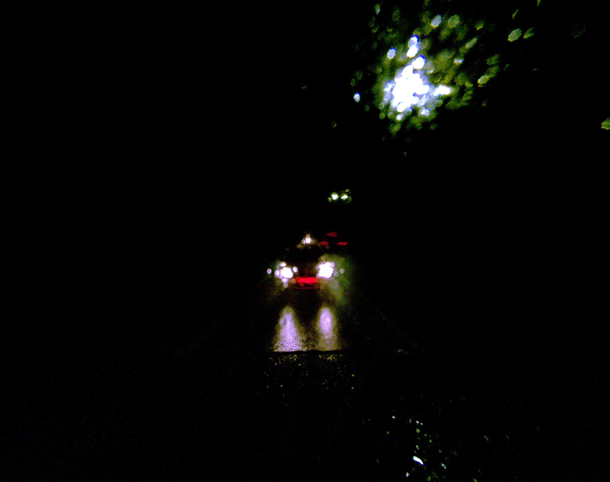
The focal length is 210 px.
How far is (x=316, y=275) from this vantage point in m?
6.20

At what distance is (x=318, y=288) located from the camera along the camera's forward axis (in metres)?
6.05

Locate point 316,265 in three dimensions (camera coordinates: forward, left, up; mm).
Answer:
(6569, -327, -672)

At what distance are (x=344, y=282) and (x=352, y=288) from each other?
3.75 ft

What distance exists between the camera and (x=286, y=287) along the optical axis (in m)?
6.14

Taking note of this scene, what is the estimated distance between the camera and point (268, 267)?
1453 cm

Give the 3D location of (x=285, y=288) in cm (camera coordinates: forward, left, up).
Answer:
(613, 59, -129)

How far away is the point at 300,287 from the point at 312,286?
1.15ft

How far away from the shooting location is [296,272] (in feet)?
20.3

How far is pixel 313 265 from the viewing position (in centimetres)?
677

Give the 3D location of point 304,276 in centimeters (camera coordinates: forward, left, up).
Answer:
(618, 6, -95)

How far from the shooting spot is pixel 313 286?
607 cm

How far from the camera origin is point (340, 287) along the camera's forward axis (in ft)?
25.2

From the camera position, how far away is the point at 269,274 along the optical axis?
11.3 metres
